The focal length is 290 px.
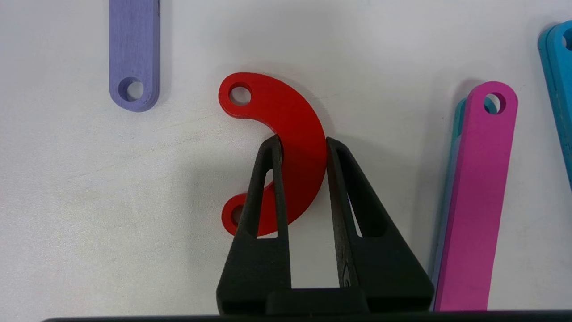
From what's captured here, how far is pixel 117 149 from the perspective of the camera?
0.404 ft

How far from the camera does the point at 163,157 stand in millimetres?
124

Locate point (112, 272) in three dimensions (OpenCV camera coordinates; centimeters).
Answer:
(-7.3, 4.9, 12.3)

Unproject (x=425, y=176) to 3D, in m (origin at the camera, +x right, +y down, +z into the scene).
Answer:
(0.064, 0.008, 0.129)

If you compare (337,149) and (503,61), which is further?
(503,61)

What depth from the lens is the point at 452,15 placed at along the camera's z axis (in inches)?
5.15

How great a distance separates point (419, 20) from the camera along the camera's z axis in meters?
0.130

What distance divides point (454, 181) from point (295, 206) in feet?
0.223

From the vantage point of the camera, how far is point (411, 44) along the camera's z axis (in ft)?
0.426

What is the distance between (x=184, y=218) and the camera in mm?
124

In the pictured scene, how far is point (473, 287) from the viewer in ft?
0.386

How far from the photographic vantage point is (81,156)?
0.123 m

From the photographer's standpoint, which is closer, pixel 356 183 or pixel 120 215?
pixel 356 183

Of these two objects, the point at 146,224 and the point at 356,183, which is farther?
the point at 146,224

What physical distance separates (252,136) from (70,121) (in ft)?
0.256

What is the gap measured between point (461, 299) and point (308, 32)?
0.427ft

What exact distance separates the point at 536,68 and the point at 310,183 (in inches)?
4.69
